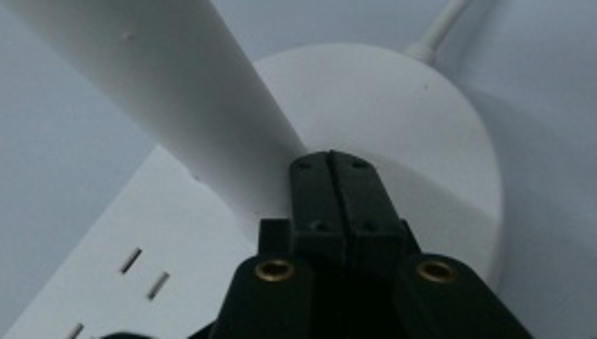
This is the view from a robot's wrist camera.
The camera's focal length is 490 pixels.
<question>Who's farther from the camera here, point (359, 262) or point (402, 208)?</question>
<answer>point (402, 208)</answer>
<question>Of point (21, 27) and point (544, 121), which lies nearer to the camera?</question>
<answer>point (544, 121)</answer>
<question>point (61, 188) further than 30 cm from cam
Reply YES or NO.</question>
<answer>NO</answer>
<question>What's the distance to point (295, 161) from the camera position (centimeters)?</question>
<answer>8.8</answer>
<question>how far away is point (38, 143) from the camera in this shot
(Unit: centimeters)</question>
<answer>21.7</answer>
